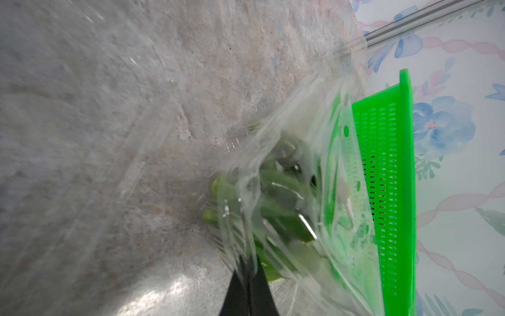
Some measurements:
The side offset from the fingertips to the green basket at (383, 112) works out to 20.2 cm right.
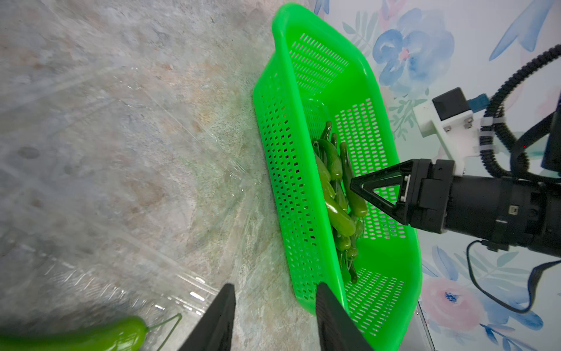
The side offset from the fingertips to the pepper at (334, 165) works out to 8.1 cm right.
